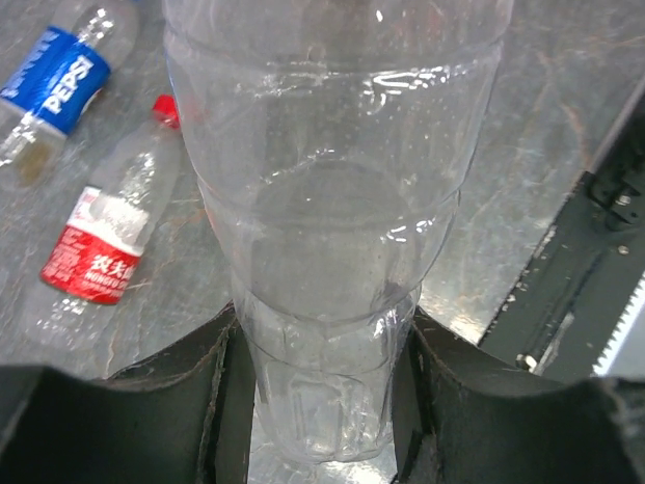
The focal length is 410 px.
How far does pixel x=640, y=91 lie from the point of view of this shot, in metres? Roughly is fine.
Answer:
Looks like 0.46 metres.
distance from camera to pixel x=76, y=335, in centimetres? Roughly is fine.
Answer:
Maybe 32 centimetres.
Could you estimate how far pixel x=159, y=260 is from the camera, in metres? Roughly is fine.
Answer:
Around 0.38 metres.
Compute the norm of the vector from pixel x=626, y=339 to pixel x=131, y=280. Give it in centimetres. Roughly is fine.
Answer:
approx 50 centimetres
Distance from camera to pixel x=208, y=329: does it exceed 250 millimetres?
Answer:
no
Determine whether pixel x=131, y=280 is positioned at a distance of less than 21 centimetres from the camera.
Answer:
no
